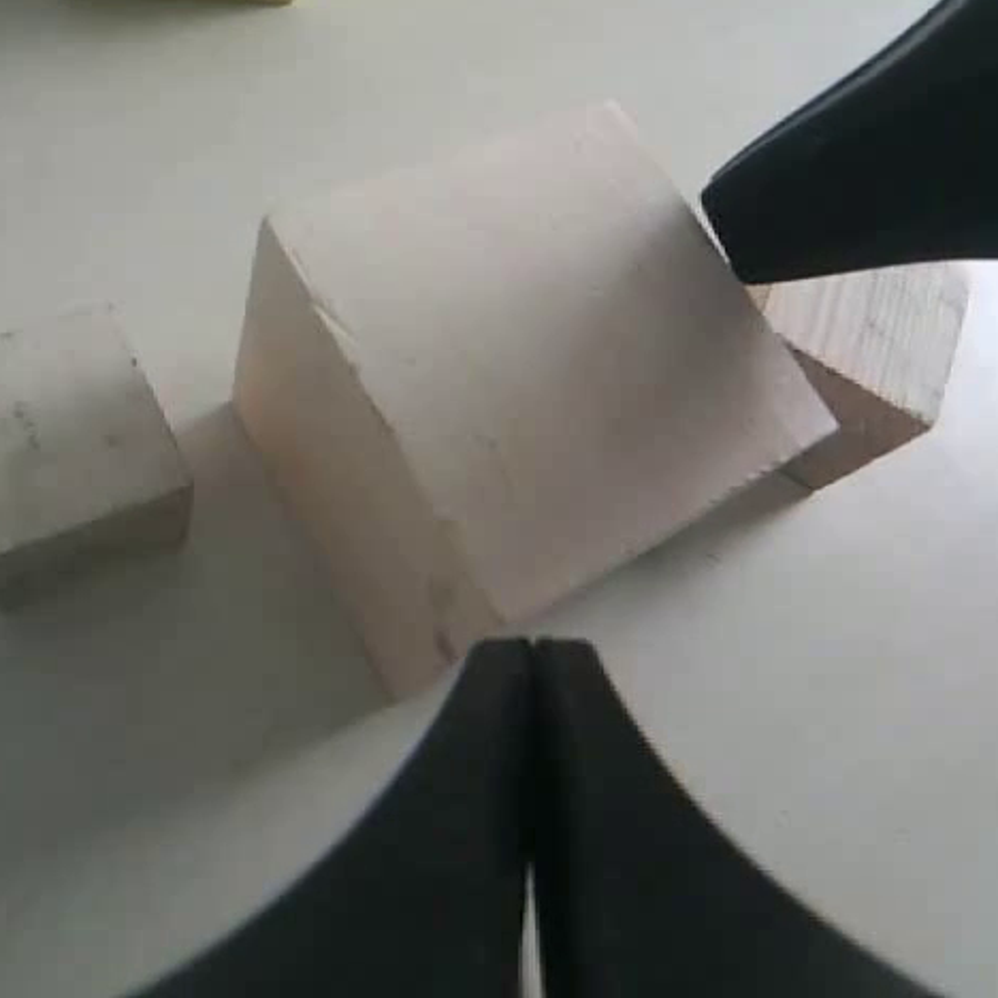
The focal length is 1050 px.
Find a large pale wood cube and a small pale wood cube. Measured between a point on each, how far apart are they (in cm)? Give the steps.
Large pale wood cube: at (504, 372), depth ~ 17.7 cm
Small pale wood cube: at (43, 451), depth ~ 18.8 cm
Offset in the image plane ~ 8.3 cm
Depth offset = 18.8 - 17.7 = 1.1 cm
Distance = sqrt(offset in the image plane**2 + depth offset**2) = sqrt(8.3**2 + 1.1**2) = 8.4 cm
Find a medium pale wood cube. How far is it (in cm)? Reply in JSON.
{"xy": [877, 359], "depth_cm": 24.8}
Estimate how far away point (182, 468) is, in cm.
19.5
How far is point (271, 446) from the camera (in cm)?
22.7
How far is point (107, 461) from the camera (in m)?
0.19
